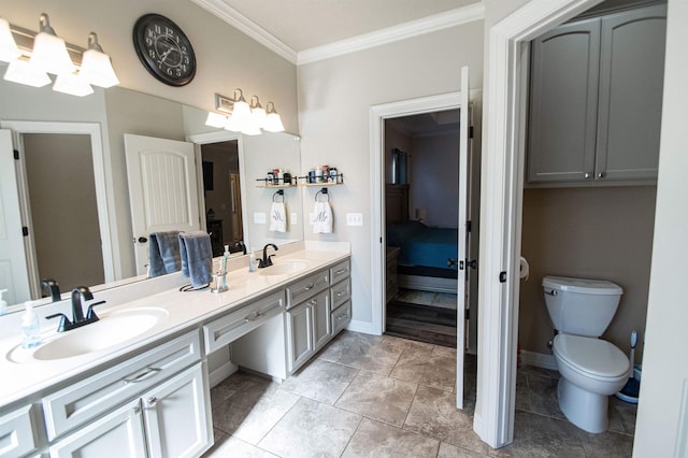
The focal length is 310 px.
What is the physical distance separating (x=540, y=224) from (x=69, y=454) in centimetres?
277

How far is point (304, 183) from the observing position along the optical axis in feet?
9.78

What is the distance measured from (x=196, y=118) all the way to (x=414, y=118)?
362 centimetres

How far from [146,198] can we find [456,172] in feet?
16.2

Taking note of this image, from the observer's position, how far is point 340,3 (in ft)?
7.07

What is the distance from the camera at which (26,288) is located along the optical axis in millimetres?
1365

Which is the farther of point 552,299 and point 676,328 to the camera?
point 552,299

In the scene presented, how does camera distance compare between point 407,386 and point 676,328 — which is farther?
point 407,386

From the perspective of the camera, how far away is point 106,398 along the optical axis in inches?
44.8

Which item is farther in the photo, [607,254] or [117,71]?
[607,254]

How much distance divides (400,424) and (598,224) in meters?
1.86

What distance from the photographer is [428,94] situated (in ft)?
8.27

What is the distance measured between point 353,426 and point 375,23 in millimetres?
2859

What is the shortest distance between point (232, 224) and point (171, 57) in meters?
1.15

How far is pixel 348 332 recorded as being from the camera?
304cm

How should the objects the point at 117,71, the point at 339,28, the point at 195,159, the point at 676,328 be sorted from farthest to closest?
the point at 339,28
the point at 195,159
the point at 117,71
the point at 676,328

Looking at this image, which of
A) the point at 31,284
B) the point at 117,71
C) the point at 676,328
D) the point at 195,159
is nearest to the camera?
the point at 676,328

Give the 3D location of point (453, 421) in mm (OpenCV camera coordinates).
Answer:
(646, 1142, 1833)

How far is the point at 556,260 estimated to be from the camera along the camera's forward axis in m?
2.25

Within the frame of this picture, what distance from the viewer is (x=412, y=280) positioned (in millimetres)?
4133

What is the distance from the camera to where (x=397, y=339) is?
9.46ft

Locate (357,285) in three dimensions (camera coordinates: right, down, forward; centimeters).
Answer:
(13, 55, 300)

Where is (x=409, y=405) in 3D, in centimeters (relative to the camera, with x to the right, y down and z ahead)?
(42, 113, 198)
